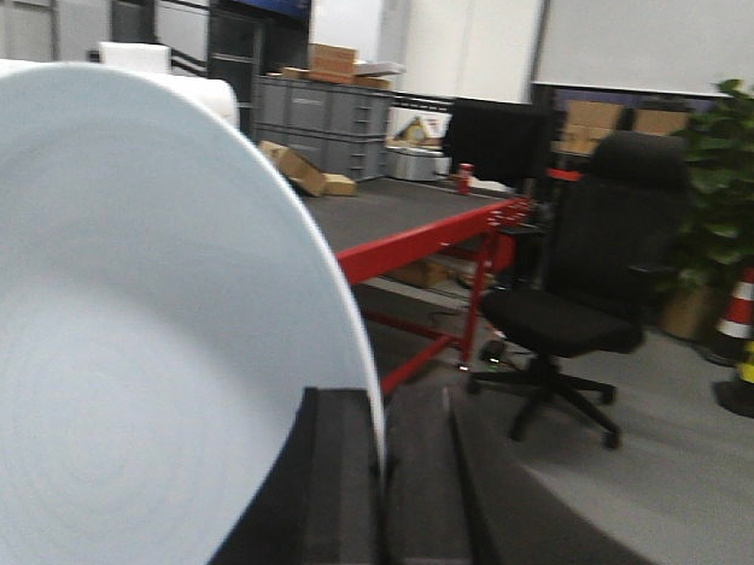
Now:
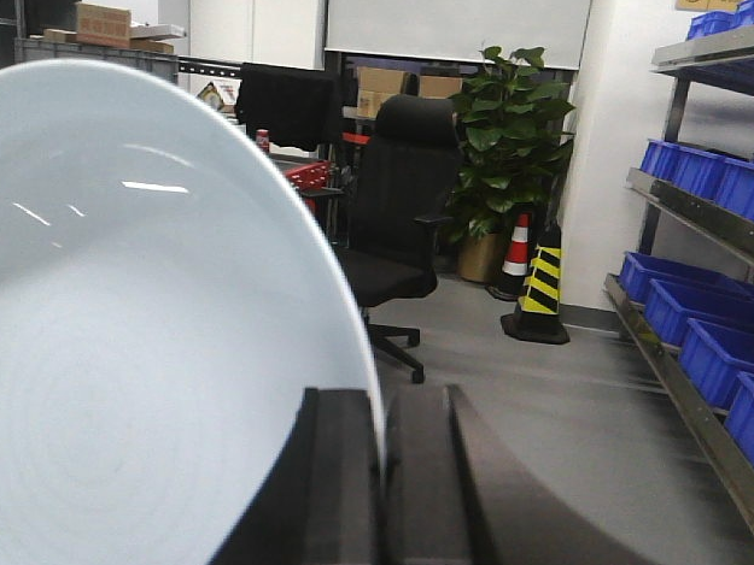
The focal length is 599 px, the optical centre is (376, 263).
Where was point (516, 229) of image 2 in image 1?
[740, 284]
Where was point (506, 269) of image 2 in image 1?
[723, 328]
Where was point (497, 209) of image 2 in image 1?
[720, 259]
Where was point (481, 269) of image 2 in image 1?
[692, 325]
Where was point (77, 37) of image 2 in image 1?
[309, 75]
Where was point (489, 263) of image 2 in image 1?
[702, 319]
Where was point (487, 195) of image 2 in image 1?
[709, 243]
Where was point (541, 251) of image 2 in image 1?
out of view
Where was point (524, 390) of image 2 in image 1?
[738, 472]
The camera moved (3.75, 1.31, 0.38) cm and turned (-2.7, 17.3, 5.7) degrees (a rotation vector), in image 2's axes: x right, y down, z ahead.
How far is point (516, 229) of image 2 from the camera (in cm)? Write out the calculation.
Same point in image 1: (740, 284)
Lens distortion: small
Corrected for the turn = (740, 284) rotated by (2.7, -17.3, -5.7) degrees = (524, 231)
Shift in x = 524 - 516 = 8 px, too small to triangulate
Depth by eye: about 328.8 cm
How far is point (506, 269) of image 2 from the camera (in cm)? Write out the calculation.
Same point in image 1: (723, 328)
Lens distortion: small
Corrected for the turn = (723, 328) rotated by (2.7, -17.3, -5.7) degrees = (514, 271)
Shift in x = 514 - 506 = 8 px, too small to triangulate
Depth by eye: about 334.5 cm
